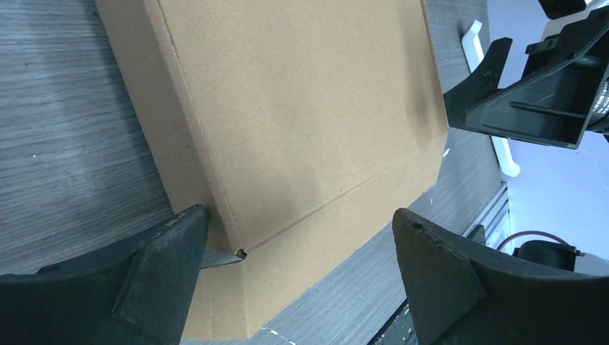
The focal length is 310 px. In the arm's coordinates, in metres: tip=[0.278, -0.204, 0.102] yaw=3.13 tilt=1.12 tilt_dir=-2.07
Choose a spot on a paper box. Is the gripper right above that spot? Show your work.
Paper box: at (301, 108)
Where the gripper would land: (278, 210)
Error right in the image ≈ 0.017 m
Error up in the image ≈ 0.057 m
Image right, in the arm's axes = (cos(yaw), sin(yaw)) = (cos(3.13), sin(3.13)) = (-1.000, 0.012)
Image up, in the arm's axes = (-sin(yaw), cos(yaw)) = (-0.012, -1.000)
Move = error right × image right + error up × image up = 0.017 × (-1.000, 0.012) + 0.057 × (-0.012, -1.000) = (-0.018, -0.057) m
Goal = tip + move = (0.278, -0.204) + (-0.018, -0.057) = (0.260, -0.261) m
Length of the move = √((-0.018)² + (-0.057)²) = 0.060 m
Lined up (within 0.02 m)? 0.060 ≥ 0.02, so no
